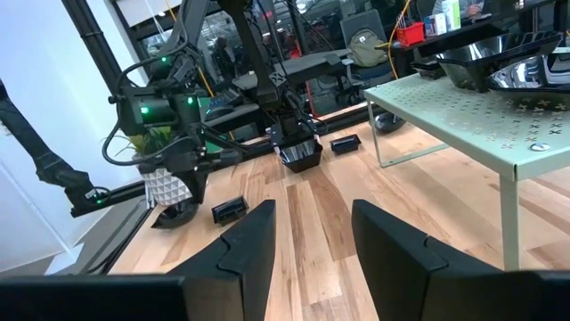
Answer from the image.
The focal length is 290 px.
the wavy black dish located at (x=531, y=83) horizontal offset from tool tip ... right by 175 millimetres
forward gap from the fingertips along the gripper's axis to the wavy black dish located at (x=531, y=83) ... 133 millimetres
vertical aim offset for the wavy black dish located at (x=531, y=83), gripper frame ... up by 34 millimetres
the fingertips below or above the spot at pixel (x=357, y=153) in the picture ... below
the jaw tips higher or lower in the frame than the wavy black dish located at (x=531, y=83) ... lower
